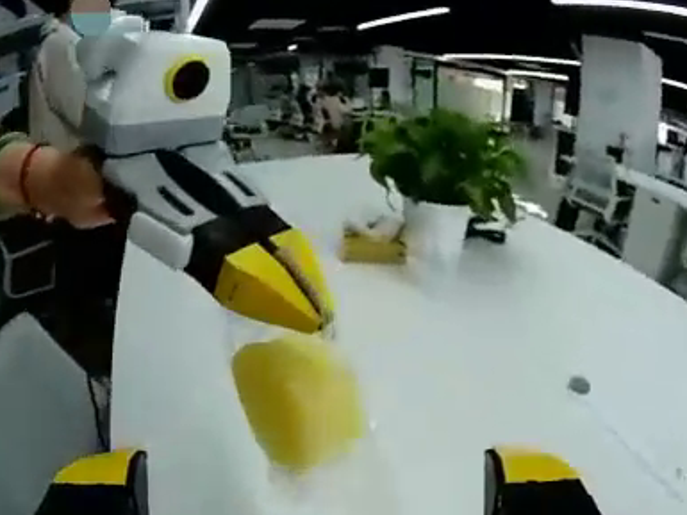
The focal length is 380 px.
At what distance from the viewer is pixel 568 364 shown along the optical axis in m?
0.490

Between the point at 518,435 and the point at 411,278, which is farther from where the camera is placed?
the point at 411,278

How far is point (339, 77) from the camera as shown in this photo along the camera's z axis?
5.542 metres

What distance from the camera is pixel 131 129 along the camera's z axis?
0.155 meters

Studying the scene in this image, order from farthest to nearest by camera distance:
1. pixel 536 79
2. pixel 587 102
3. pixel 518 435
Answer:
pixel 536 79
pixel 587 102
pixel 518 435

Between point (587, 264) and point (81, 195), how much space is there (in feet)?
3.316

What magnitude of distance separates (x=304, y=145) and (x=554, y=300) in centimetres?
508.4

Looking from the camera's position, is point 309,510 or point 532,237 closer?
point 309,510

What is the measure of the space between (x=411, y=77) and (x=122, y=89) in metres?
6.228

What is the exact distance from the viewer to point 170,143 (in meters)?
0.182

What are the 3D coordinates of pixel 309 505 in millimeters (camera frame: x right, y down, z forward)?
(-29, 236, 302)

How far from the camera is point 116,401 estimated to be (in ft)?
1.302

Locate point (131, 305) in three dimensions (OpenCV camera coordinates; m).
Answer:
(-0.387, 0.083, 0.608)

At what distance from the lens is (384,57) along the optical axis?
544.1 centimetres

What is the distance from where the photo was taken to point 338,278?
2.340 ft

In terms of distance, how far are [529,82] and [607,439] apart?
5.740 metres

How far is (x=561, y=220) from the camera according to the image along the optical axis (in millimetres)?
3201

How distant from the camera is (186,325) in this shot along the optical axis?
0.565 metres

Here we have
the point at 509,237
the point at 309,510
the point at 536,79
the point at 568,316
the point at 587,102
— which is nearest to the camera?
the point at 309,510

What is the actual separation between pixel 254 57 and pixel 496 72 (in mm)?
3789

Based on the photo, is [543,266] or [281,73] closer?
[543,266]

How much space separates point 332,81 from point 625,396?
235.53 inches

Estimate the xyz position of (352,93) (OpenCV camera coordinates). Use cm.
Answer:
(17.6, -263.4, 564.4)
